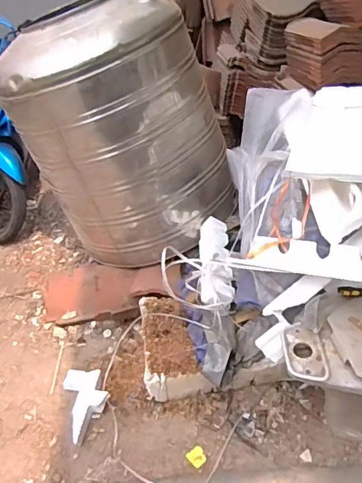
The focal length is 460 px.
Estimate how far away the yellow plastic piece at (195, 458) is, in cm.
148.1
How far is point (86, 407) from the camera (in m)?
1.630
